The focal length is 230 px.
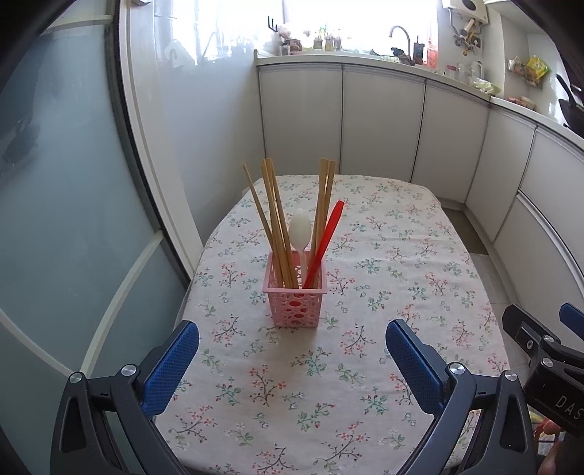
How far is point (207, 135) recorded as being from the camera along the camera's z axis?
0.579m

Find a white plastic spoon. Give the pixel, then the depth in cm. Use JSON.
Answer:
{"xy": [300, 230], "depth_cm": 29.4}

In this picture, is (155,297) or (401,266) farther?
(401,266)

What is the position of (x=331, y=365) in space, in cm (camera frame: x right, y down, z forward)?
(5.4, 15.4, 29.1)

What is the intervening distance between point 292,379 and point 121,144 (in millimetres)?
401

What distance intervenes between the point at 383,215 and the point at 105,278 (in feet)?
1.953

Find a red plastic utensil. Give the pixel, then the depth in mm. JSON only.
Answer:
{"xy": [325, 243], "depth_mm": 290}

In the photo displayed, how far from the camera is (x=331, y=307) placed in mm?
360

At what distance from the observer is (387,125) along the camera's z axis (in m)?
0.882

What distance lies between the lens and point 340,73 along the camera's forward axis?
0.752 meters

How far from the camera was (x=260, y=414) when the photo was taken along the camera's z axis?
240 mm

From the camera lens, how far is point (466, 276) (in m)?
0.382

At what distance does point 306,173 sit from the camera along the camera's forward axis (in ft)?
3.810

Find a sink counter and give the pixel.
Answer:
(364, 59)

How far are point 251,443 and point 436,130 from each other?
1.306m

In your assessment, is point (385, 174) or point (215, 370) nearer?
point (215, 370)

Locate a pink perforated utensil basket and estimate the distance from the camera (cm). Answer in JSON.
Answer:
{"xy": [295, 301], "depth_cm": 28.2}

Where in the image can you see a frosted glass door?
(66, 219)

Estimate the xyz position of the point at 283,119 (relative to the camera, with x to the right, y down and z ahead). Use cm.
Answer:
(-4.7, -68.0, 96.9)

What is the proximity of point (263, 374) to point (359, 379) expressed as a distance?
0.135 meters

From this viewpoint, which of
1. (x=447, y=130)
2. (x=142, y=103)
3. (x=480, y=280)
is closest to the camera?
(x=142, y=103)

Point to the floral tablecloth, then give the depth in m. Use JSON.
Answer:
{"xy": [365, 278], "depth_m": 0.399}

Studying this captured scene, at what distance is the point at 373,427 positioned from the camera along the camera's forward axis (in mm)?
218
